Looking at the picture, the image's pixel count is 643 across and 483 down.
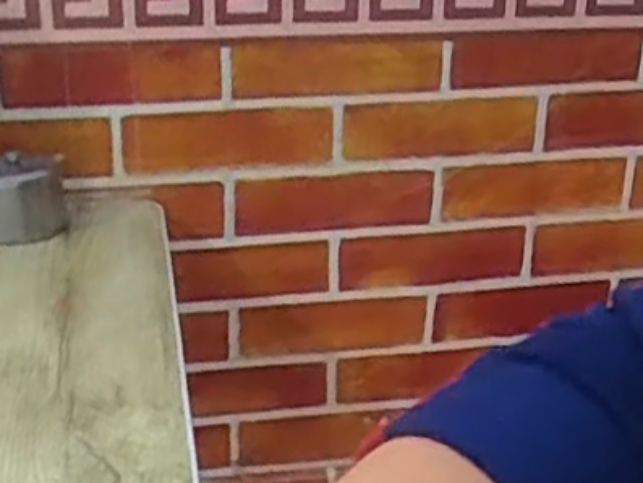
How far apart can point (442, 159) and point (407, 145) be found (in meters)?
0.044

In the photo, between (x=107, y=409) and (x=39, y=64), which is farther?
(x=39, y=64)

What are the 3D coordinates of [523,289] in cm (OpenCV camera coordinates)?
(23.1, 5.5, 116.6)

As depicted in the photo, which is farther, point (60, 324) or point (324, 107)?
point (324, 107)

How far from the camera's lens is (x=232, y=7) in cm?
93.9

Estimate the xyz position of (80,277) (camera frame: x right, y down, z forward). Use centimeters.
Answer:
(-19.1, 2.9, 79.0)

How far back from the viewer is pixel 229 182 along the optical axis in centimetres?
101.8

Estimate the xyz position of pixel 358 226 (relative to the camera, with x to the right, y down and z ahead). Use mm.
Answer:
(39, -16, 1074)

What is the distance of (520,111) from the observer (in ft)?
3.503

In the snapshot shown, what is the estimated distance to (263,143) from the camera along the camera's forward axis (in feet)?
3.287

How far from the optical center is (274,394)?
1141 millimetres

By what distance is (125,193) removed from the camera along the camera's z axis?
0.994 metres

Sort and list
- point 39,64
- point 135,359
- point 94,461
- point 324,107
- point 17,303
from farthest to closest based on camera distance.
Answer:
point 324,107 → point 39,64 → point 17,303 → point 135,359 → point 94,461

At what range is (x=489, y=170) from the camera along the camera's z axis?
3.548ft

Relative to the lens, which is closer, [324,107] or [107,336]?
[107,336]

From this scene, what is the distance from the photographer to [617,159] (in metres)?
1.110

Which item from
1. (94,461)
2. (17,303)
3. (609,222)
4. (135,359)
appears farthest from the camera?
(609,222)

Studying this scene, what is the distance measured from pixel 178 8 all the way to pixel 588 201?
49.5 centimetres

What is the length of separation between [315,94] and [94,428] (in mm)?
500

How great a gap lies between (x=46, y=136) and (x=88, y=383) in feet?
1.319

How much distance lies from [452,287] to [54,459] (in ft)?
2.181

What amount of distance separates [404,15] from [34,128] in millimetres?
366

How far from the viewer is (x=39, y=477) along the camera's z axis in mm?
527
